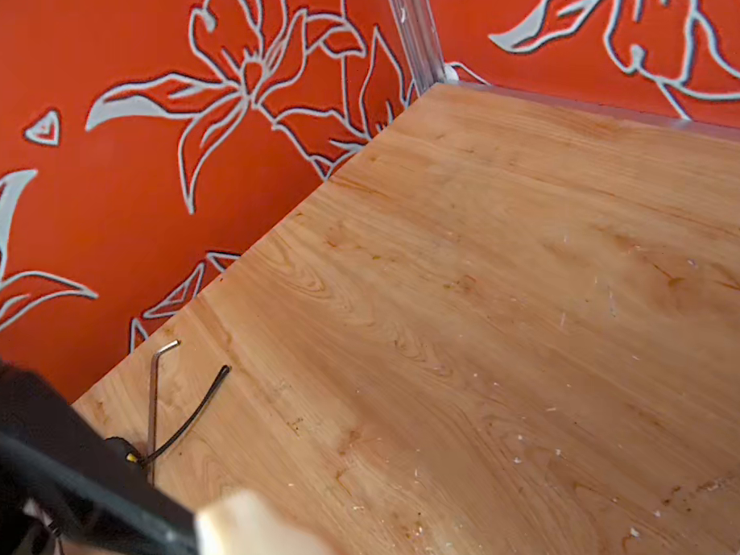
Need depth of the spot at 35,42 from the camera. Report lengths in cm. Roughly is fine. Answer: About 52 cm.
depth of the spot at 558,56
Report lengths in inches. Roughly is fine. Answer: About 27 in.
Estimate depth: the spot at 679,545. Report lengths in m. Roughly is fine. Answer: About 0.36 m.
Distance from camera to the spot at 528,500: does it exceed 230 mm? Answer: Yes.
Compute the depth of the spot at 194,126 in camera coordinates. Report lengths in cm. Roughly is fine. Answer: About 66 cm.
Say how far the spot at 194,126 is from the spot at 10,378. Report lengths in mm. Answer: About 583 mm.
